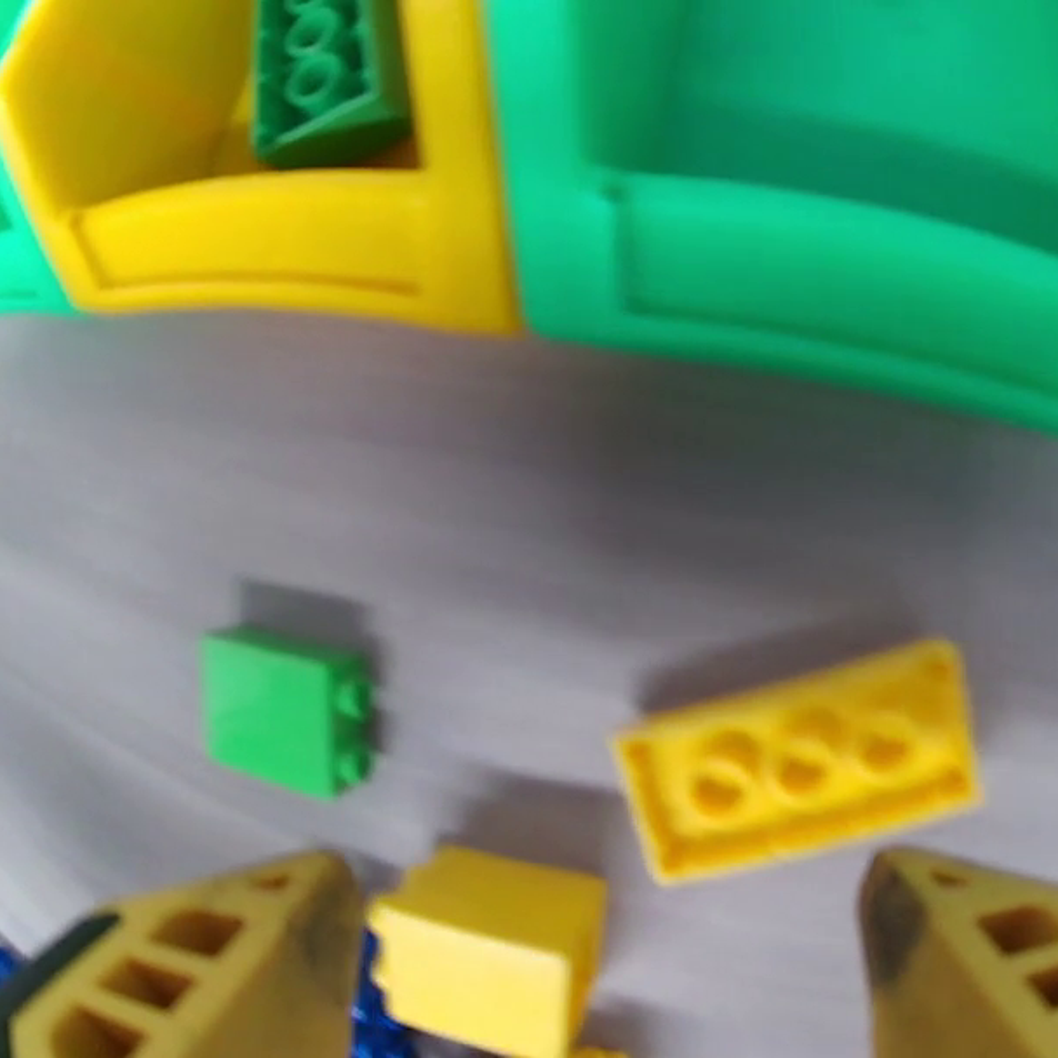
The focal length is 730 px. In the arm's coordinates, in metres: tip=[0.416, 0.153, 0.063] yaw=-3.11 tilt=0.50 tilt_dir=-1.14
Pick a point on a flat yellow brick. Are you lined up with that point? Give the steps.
Flat yellow brick: at (801, 761)
Where the gripper would land: (676, 793)
Gap right in the picture ≈ 0.023 m
Gap up in the picture ≈ 0.006 m
Picture right, in the arm's axes = (cos(yaw), sin(yaw)) = (cos(-3.11), sin(-3.11)) = (-1.000, -0.032)
Picture up, in the arm's axes = (-sin(yaw), cos(yaw)) = (0.032, -1.000)
Move = gap right · picture right + gap up · picture up = 0.023 · (-1.000, -0.032) + 0.006 · (0.032, -1.000) = (-0.023, -0.007) m
New position = tip + move = (0.416, 0.153) + (-0.023, -0.007) = (0.393, 0.146) m
Length of the move = √((-0.023)² + (-0.007)²) = 0.024 m
Lined up (within 0.02 m)? 0.024 ≥ 0.02, so no
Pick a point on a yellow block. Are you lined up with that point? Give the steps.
Yellow block: at (488, 949)
Where the gripper would land: (676, 793)
Gap right in the picture ≈ -0.031 m
Gap up in the picture ≈ -0.028 m
Picture right, in the arm's axes = (cos(yaw), sin(yaw)) = (cos(-3.11), sin(-3.11)) = (-1.000, -0.032)
Picture up, in the arm's axes = (-sin(yaw), cos(yaw)) = (0.032, -1.000)
Move = gap right · picture right + gap up · picture up = -0.031 · (-1.000, -0.032) + (-0.028) · (0.032, -1.000) = (0.030, 0.029) m
New position = tip + move = (0.416, 0.153) + (0.030, 0.029) = (0.446, 0.182) m
Length of the move = √(0.030² + 0.029²) = 0.042 m
Lined up (within 0.02 m)? 0.042 ≥ 0.02, so no
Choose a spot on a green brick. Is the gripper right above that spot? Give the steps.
Green brick: at (286, 707)
Where the gripper would land: (676, 793)
Gap right in the picture ≈ -0.083 m
Gap up in the picture ≈ 0.012 m
Picture right, in the arm's axes = (cos(yaw), sin(yaw)) = (cos(-3.11), sin(-3.11)) = (-1.000, -0.032)
Picture up, in the arm's axes = (-sin(yaw), cos(yaw)) = (0.032, -1.000)
Move = gap right · picture right + gap up · picture up = -0.083 · (-1.000, -0.032) + 0.012 · (0.032, -1.000) = (0.083, -0.009) m
New position = tip + move = (0.416, 0.153) + (0.083, -0.009) = (0.499, 0.144) m
Length of the move = √(0.083² + (-0.009)²) = 0.083 m
Lined up (within 0.02 m)? 0.083 ≥ 0.02, so no
